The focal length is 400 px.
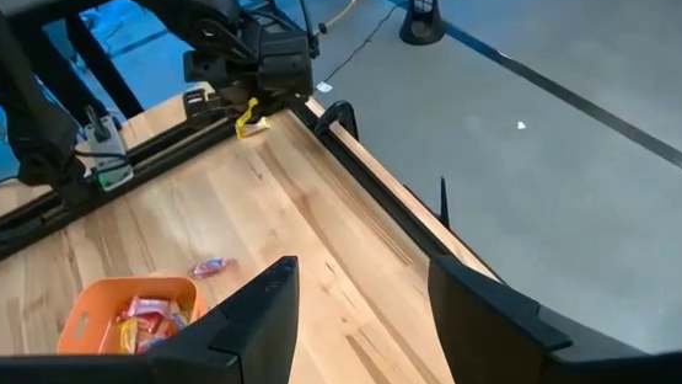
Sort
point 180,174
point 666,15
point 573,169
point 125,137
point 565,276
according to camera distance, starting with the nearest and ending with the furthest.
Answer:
1. point 180,174
2. point 125,137
3. point 565,276
4. point 573,169
5. point 666,15

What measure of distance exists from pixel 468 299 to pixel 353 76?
2.15 metres

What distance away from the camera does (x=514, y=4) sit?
7.692ft

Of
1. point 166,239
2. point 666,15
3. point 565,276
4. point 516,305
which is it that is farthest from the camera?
point 666,15

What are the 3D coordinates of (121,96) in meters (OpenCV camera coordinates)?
(-0.838, -0.362, 1.502)

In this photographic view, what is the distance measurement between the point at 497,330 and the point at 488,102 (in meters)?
1.99

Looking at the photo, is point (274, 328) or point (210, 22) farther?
point (210, 22)

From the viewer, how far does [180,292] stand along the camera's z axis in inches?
19.23

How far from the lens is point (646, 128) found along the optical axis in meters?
1.69

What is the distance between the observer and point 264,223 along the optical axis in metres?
0.56

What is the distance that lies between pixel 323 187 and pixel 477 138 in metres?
1.36

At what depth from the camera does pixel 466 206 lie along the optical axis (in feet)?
5.17

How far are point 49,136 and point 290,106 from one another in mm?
357

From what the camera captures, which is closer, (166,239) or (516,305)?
(516,305)

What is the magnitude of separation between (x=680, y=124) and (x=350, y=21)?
173.9 centimetres

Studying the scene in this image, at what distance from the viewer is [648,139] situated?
65.19 inches

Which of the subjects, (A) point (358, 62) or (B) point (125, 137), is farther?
(A) point (358, 62)

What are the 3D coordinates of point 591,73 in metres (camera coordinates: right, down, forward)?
(1.193, -0.564, 1.931)

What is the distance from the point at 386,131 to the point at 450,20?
37.20 inches

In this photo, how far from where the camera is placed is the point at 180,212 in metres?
0.60

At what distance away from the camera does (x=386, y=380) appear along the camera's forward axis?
41.9cm

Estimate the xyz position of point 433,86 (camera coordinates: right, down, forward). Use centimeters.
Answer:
(45.6, -52.0, 200.5)

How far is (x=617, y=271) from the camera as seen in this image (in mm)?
1349
